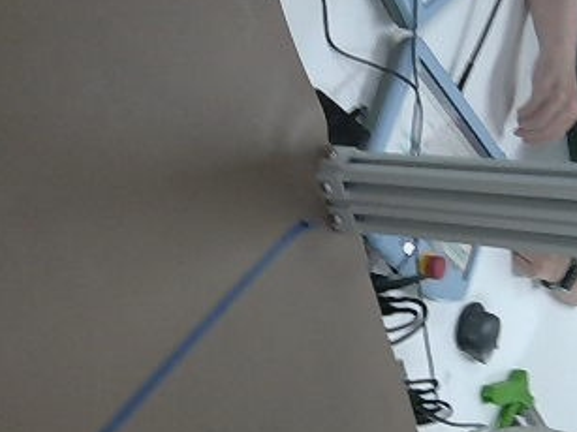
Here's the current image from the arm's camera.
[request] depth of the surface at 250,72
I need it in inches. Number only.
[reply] 24.0
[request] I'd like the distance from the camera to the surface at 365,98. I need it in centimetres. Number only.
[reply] 90.7
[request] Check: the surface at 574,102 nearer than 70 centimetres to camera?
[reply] No.
